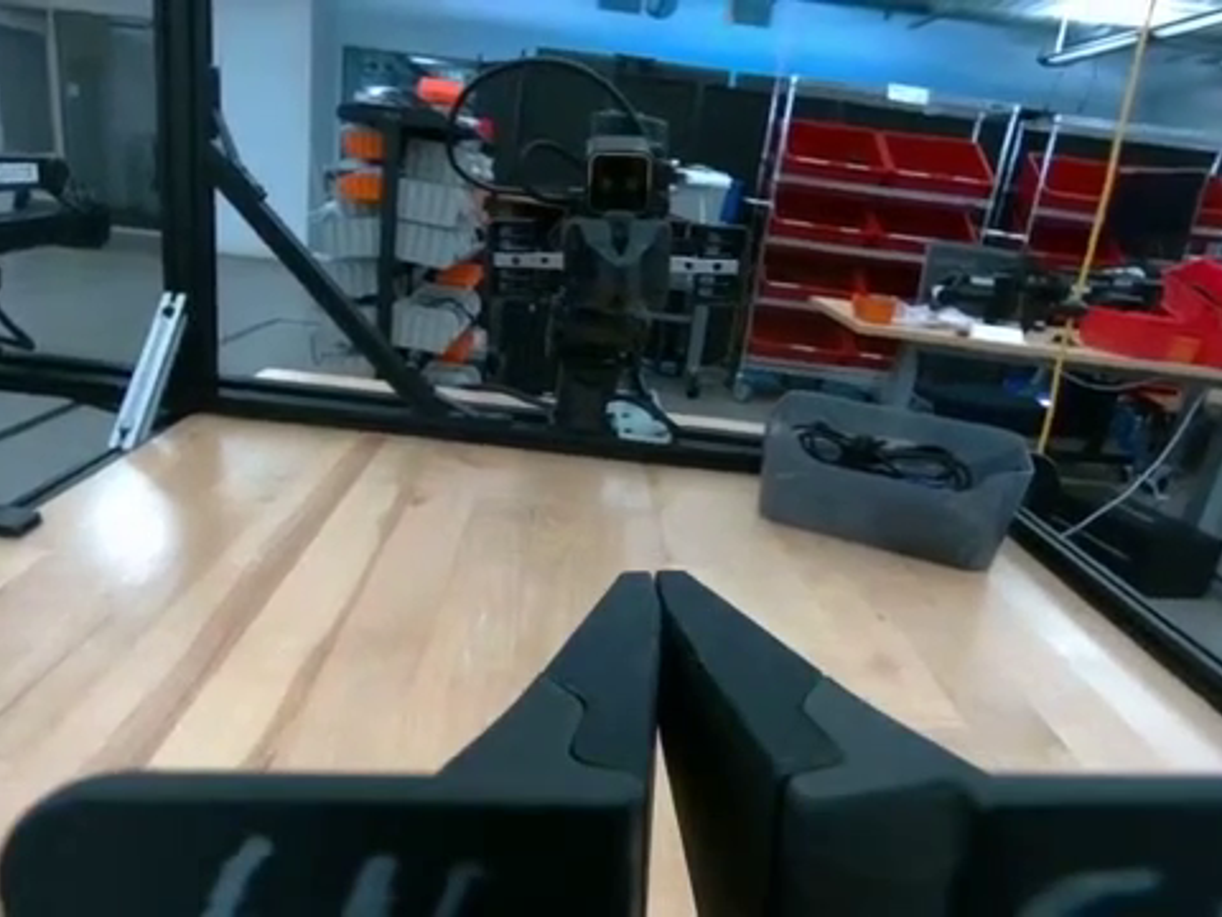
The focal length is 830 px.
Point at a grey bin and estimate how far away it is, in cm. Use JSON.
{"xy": [930, 523], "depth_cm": 58.8}
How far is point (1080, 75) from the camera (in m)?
4.51
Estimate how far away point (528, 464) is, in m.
0.70
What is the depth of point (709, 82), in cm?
395.0
